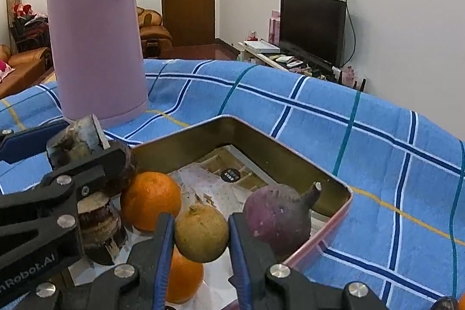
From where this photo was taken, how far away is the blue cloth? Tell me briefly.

It's 218 mm away.

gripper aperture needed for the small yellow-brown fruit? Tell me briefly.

24 mm

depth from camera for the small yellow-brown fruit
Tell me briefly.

Estimated at 105 mm.

